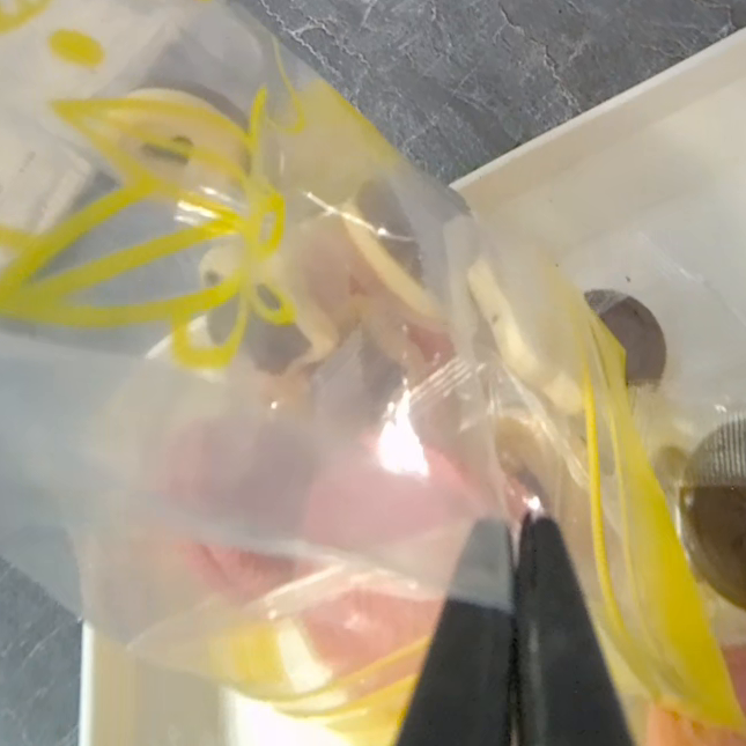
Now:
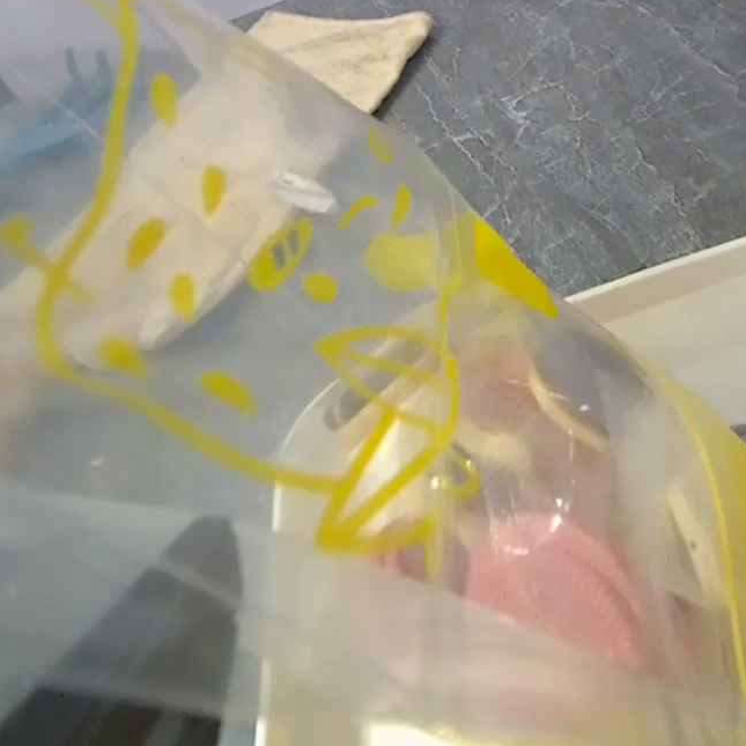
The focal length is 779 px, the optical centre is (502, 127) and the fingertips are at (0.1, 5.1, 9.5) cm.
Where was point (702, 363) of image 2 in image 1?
[590, 246]
